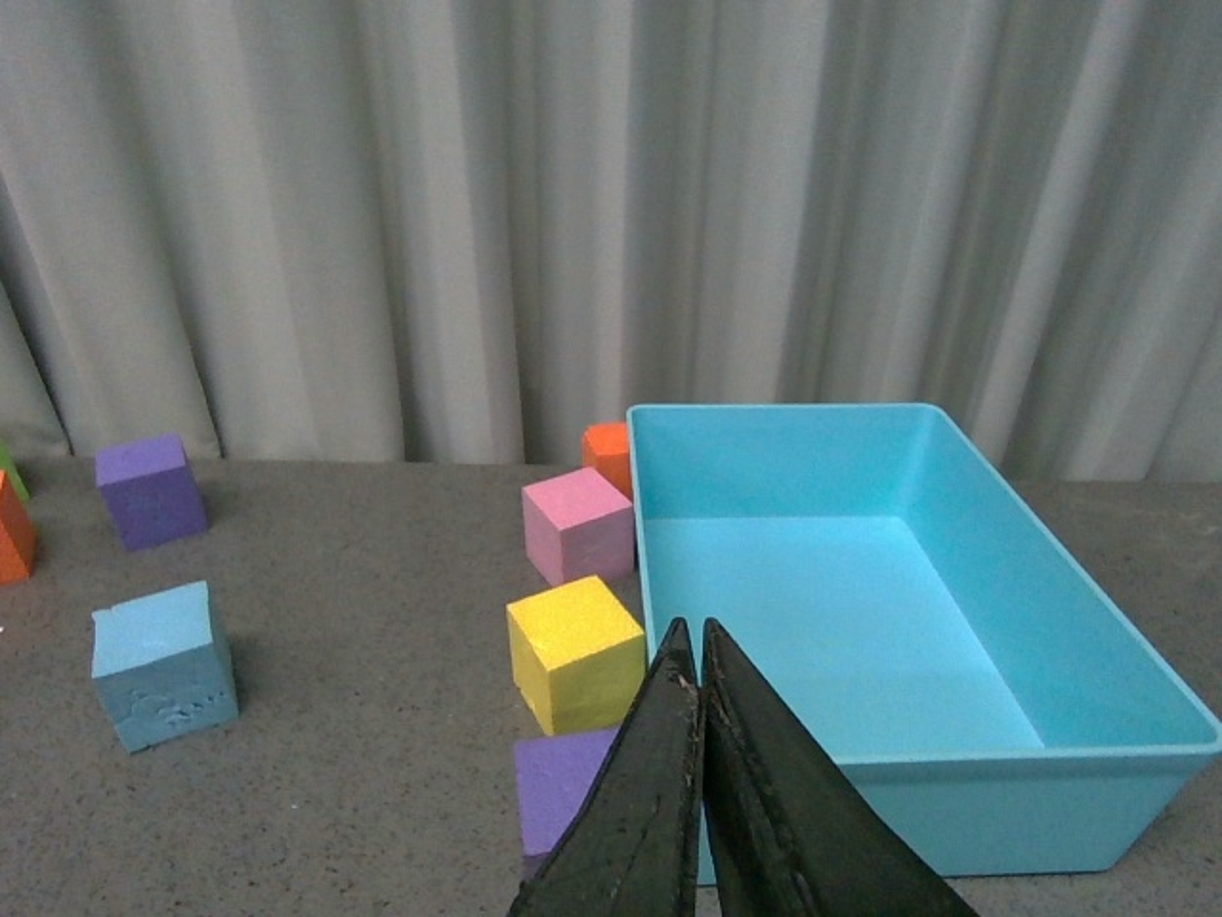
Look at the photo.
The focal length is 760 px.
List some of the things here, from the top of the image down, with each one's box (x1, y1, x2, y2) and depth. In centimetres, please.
gray curtain: [0, 0, 1222, 480], 62.3 cm
blue plastic bin: [628, 405, 1222, 875], 47.2 cm
orange cube: [582, 422, 634, 501], 60.5 cm
purple cube: [95, 434, 208, 550], 57.4 cm
pink cube: [523, 468, 634, 586], 51.4 cm
orange cube: [0, 470, 36, 585], 55.6 cm
yellow cube: [508, 575, 645, 736], 40.7 cm
light blue cube: [92, 581, 239, 753], 40.6 cm
purple cube: [514, 728, 619, 879], 34.3 cm

